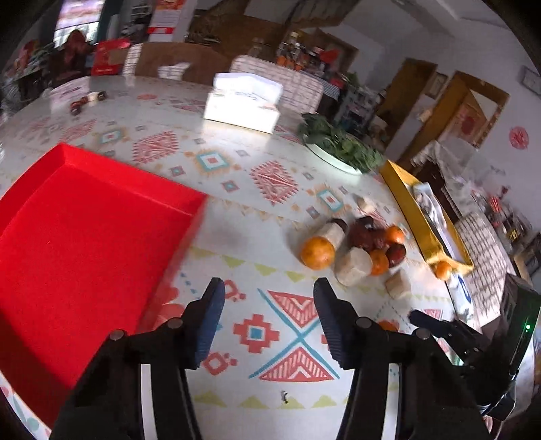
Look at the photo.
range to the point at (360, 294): 20.5 centimeters
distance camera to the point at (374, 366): 5.0 centimeters
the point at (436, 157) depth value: 121.4 centimeters
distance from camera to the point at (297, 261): 21.0 centimeters
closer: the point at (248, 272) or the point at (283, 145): The point at (248, 272)
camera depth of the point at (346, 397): 12.5 centimeters
